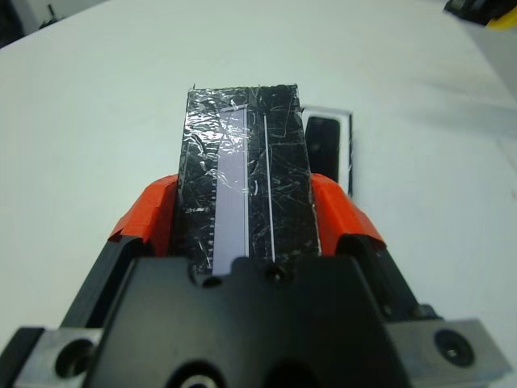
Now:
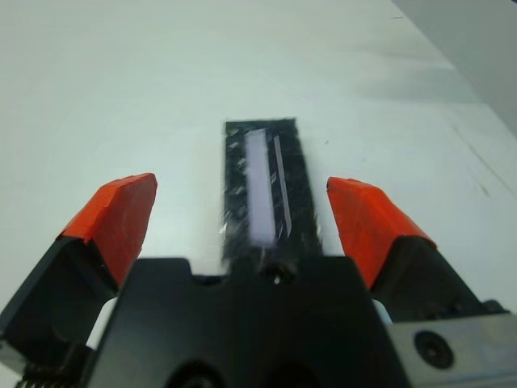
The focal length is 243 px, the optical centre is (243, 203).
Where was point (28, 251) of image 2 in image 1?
[141, 166]
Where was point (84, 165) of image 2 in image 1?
[182, 123]
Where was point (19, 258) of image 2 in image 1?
[134, 168]
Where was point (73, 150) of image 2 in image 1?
[176, 112]
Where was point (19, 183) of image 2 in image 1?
[138, 126]
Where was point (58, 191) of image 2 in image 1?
[164, 135]
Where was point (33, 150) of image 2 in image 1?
[149, 107]
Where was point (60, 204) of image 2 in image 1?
[164, 143]
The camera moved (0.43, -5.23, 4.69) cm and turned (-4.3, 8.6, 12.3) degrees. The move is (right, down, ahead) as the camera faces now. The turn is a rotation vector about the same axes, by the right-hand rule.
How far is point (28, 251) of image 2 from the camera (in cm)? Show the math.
In image 1: (141, 166)
Lens distortion: small
With the camera's turn undone = (141, 166) rotated by (4.3, -8.6, -12.3) degrees = (85, 172)
Parallax in y = 172 - 251 = -79 px
Pixels from centre = 172 - 203 = -31 px
Depth = (focal length × move down - pixels from centre × move ahead) / parallax = (243 × (-5.23) - (-31) × 4.69) / (-79) = (-1270.89 - (-145.39)) / (-79) = -1125.5 / (-79) = 14.2 cm
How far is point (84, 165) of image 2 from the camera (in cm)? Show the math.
In image 1: (182, 123)
Lens distortion: small
With the camera's turn undone = (182, 123) rotated by (4.3, -8.6, -12.3) degrees = (120, 117)
Parallax in y = 117 - 165 = -48 px
Pixels from centre = 117 - 203 = -86 px
Depth = (focal length × move down - pixels from centre × move ahead) / parallax = (243 × (-5.23) - (-86) × 4.69) / (-48) = (-1270.89 - (-403.34)) / (-48) = -867.55 / (-48) = 18.1 cm
